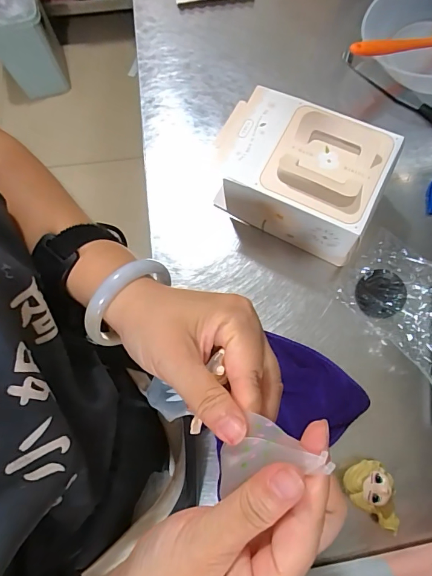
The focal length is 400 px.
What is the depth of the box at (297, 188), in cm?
50.4
